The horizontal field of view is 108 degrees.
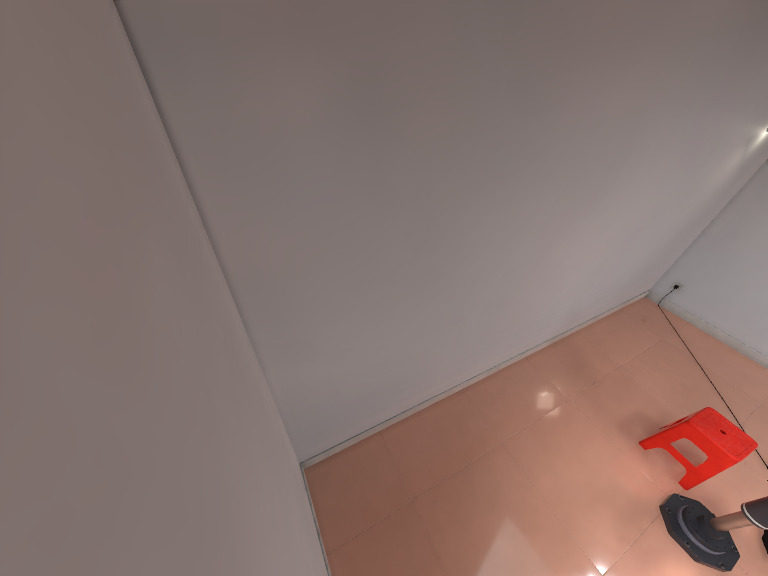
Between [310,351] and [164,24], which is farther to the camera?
[310,351]

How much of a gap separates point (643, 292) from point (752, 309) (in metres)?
0.84

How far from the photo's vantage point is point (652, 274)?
3.15 m

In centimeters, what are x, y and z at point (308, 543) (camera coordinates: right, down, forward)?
(-26.7, 90.4, 99.8)

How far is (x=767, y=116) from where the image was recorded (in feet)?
6.39

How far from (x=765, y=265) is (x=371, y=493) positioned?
4.12 meters

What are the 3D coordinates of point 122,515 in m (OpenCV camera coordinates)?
(-0.134, 0.117, 0.145)

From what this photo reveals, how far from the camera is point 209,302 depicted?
516 millimetres

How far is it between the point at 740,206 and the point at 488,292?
10.338 ft

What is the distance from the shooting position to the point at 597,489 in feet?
6.42

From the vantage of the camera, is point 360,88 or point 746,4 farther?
point 746,4

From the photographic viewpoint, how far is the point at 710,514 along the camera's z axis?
174.3 centimetres

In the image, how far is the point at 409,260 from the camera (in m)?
1.16

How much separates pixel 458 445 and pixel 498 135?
2.06m

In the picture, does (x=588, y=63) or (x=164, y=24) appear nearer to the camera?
(x=164, y=24)

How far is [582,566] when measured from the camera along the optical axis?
5.428 ft

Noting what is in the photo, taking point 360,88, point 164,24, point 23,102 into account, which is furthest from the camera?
point 360,88

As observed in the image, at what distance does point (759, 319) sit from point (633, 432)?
2002 mm

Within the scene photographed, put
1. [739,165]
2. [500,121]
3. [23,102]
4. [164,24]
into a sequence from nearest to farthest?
1. [23,102]
2. [164,24]
3. [500,121]
4. [739,165]

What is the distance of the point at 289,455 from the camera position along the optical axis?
4.236ft

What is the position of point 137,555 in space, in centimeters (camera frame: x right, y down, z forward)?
(-12.9, 14.0, 14.7)

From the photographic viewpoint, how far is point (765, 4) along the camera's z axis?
1211mm

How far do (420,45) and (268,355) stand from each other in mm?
1111
